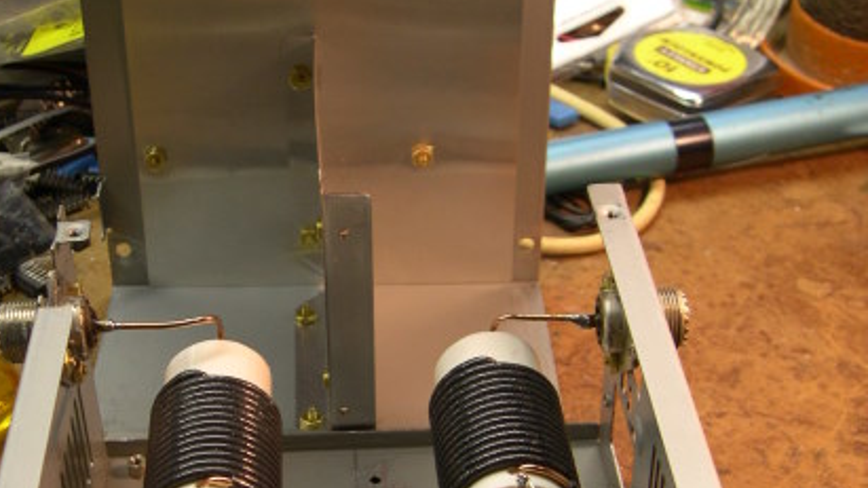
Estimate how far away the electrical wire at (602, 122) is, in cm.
56.4
